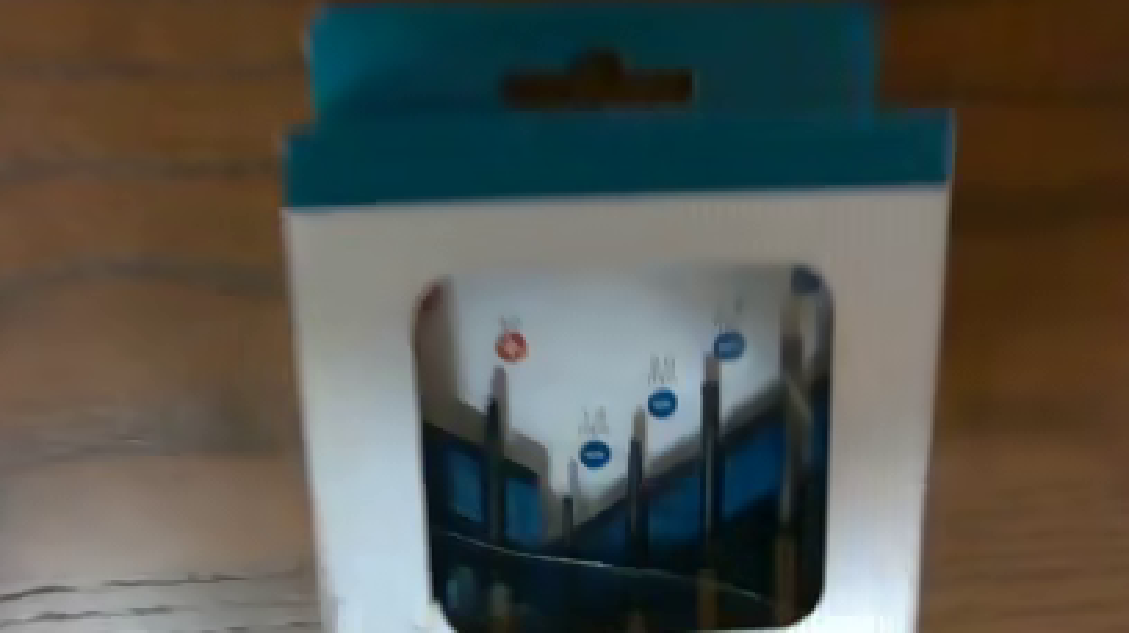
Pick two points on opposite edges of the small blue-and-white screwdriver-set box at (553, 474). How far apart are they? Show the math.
Real span: about 7.4 cm
Opposite edges: (311, 474), (925, 474)
Span in pixels = 925 - 311 = 614 px
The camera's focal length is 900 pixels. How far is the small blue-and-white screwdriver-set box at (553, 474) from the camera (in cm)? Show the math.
Distance = focal length * real span / span in pixels = 900 * 7.4 / 614 = 10.8 cm
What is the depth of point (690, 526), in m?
0.118
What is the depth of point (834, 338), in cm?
10.5
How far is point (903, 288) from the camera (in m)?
0.104
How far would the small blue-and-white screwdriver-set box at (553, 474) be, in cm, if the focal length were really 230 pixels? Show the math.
Distance = focal length * real span / span in pixels = 230 * 7.4 / 614 = 2.8 cm
